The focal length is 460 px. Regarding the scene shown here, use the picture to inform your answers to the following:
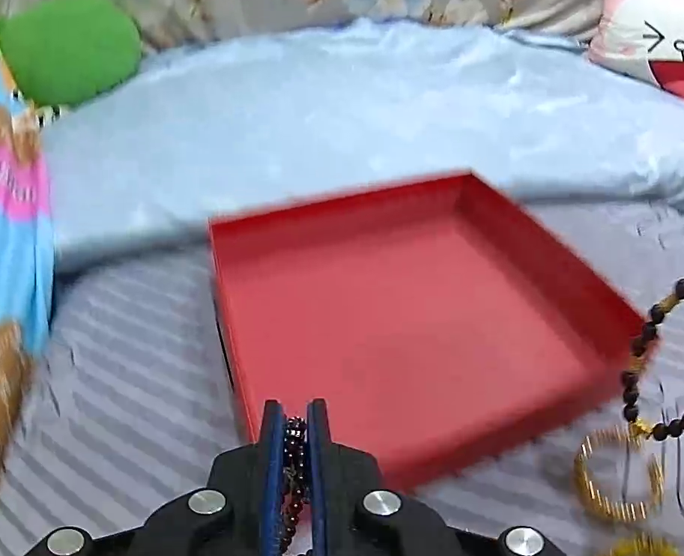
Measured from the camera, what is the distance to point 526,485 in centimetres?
21.9

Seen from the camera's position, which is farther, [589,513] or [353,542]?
[589,513]

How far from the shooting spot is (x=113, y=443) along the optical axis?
0.803ft

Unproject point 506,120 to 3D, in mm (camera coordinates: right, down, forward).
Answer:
(220, -207, 558)

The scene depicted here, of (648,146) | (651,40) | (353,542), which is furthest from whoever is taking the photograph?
(651,40)

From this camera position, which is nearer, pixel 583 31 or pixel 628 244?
pixel 628 244

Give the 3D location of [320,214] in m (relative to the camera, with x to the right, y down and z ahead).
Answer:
(-0.018, -0.054, 0.387)

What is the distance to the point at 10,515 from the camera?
0.639ft

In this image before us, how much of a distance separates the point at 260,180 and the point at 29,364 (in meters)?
0.27

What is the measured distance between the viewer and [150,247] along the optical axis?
397mm

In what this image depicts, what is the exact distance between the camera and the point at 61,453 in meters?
0.23

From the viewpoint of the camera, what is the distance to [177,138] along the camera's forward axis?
1.758 ft

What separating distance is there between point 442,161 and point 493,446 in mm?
313

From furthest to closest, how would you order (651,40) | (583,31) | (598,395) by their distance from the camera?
1. (583,31)
2. (651,40)
3. (598,395)

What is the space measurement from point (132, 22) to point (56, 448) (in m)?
1.01

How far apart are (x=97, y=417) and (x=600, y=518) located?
311mm

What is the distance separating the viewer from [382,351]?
303 mm

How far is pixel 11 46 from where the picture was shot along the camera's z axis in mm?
652

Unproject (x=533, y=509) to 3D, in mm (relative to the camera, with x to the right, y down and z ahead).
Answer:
(104, 120, 207)

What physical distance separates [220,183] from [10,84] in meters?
0.53

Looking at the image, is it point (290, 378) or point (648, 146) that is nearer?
point (290, 378)

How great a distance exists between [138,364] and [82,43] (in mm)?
805

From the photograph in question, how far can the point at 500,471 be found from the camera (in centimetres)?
22.8
